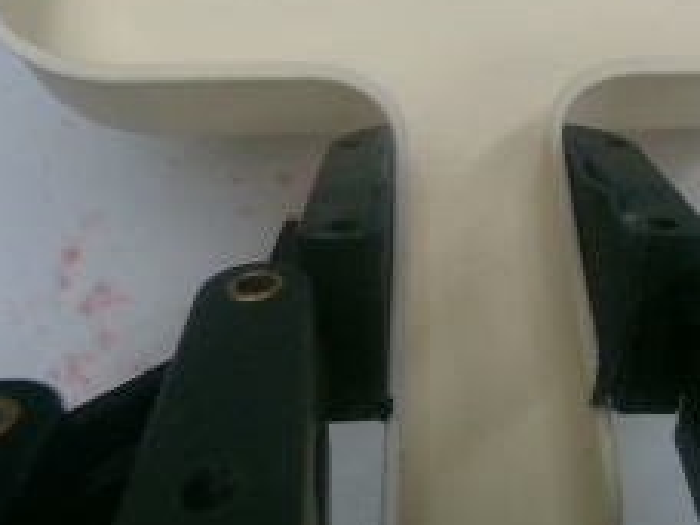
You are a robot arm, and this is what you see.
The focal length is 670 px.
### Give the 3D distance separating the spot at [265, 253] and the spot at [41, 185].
6.4 cm

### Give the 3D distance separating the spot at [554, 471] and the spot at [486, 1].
8.9 cm

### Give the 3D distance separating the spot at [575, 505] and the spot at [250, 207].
10.8 cm

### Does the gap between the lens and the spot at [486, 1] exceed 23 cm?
no

